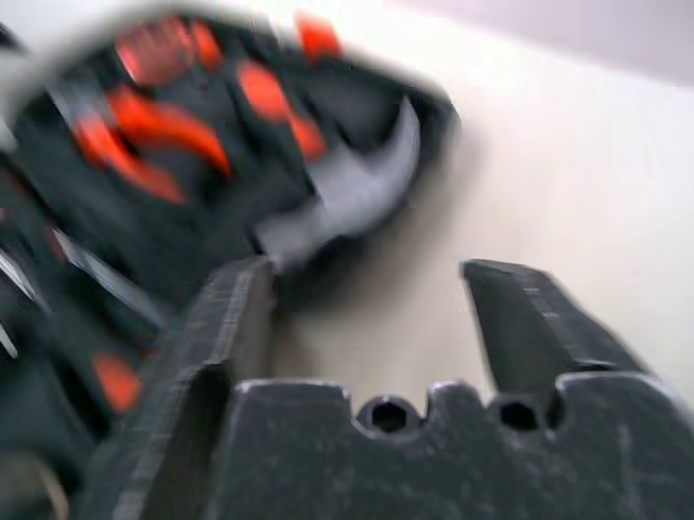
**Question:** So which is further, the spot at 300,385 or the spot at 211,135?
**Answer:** spot at 211,135

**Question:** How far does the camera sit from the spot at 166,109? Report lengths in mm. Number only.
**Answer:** 237

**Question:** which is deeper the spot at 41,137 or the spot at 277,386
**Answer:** spot at 41,137

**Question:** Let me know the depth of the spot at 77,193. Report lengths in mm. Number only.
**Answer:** 212

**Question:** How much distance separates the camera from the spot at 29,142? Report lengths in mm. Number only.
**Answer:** 238

